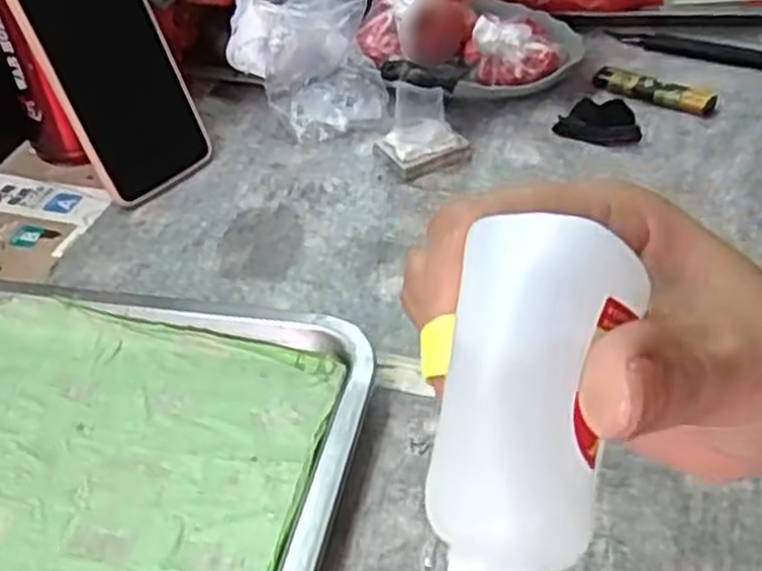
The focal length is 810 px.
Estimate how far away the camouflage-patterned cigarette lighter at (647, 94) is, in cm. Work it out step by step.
Edge pixels: (593, 75), (716, 107)
True size ~ 8.5 cm
Size in pixels = sqrt((716 - 593)**2 + (107 - 75)**2) = 127 px
Depth = focal length * true size / size in pixels = 810 * 8.5 / 127 = 54.2 cm
